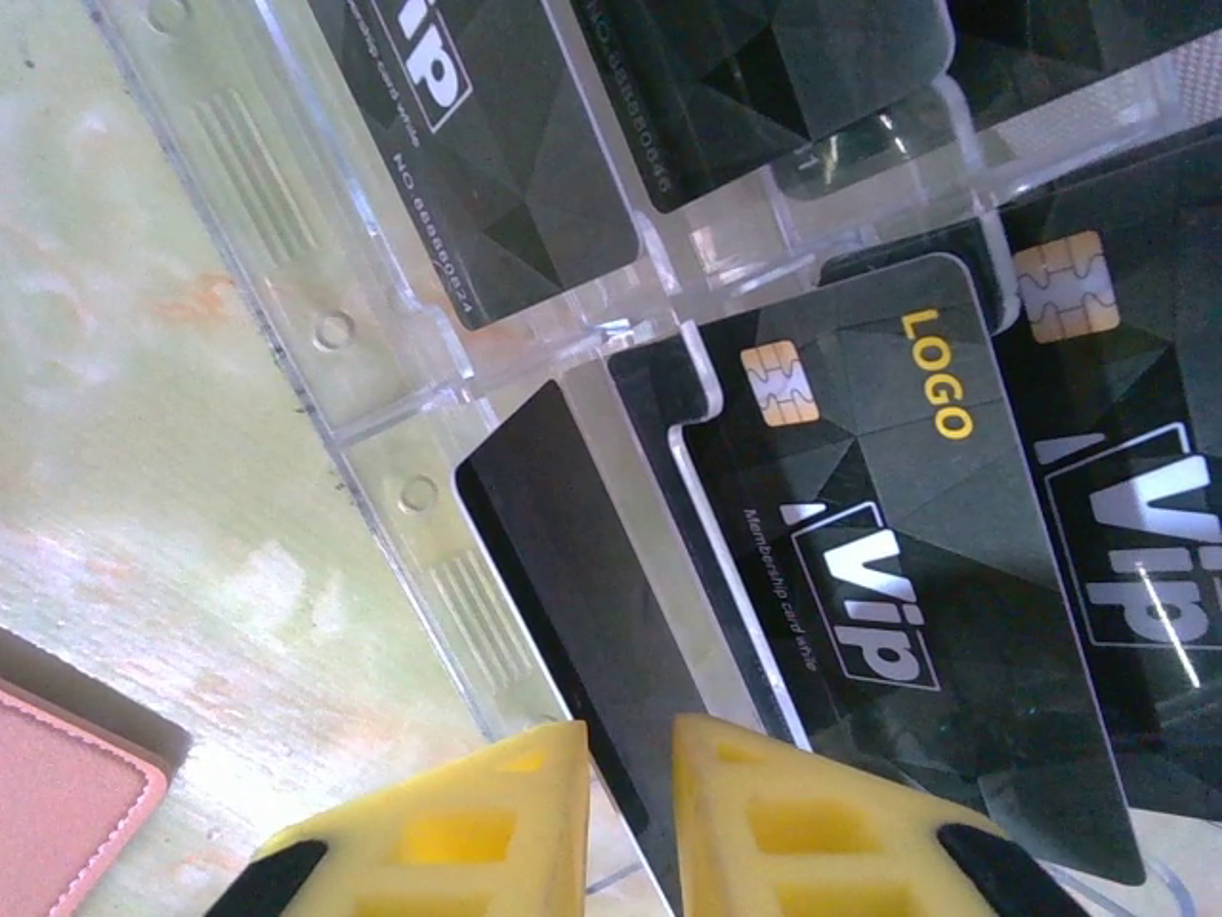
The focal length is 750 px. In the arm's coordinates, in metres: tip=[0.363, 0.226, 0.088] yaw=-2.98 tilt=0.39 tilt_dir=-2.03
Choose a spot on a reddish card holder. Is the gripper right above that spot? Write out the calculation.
Reddish card holder: pixel (67, 805)
Going straight down, the gripper lands at: (548, 586)
Error right in the image ~ -0.099 m
Error up in the image ~ -0.036 m
Image right, in the arm's axes = (cos(yaw), sin(yaw)) = (cos(-2.98), sin(-2.98)) = (-0.987, -0.161)
Image up, in the arm's axes = (-sin(yaw), cos(yaw)) = (0.161, -0.987)
Move = error right * image right + error up * image up = -0.099 * (-0.987, -0.161) + (-0.036) * (0.161, -0.987) = (0.092, 0.051) m
Target = tip + move = (0.363, 0.226) + (0.092, 0.051) = (0.455, 0.277) m
Distance to move = sqrt(0.092**2 + 0.051**2) = 0.105 m
Lined up (within 0.02 m)? 0.105 >= 0.02, so no
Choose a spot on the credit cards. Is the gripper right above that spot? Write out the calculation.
Credit cards: pixel (898, 516)
Going straight down, the gripper lands at: (548, 586)
Error right in the image ~ 0.033 m
Error up in the image ~ 0.029 m
Image right, in the arm's axes = (cos(yaw), sin(yaw)) = (cos(-2.98), sin(-2.98)) = (-0.987, -0.161)
Image up, in the arm's axes = (-sin(yaw), cos(yaw)) = (0.161, -0.987)
Move = error right * image right + error up * image up = 0.033 * (-0.987, -0.161) + 0.029 * (0.161, -0.987) = (-0.028, -0.034) m
Target = tip + move = (0.363, 0.226) + (-0.028, -0.034) = (0.335, 0.192) m
Distance to move = sqrt((-0.028)**2 + (-0.034)**2) = 0.044 m
Lined up (within 0.02 m)? 0.044 >= 0.02, so no
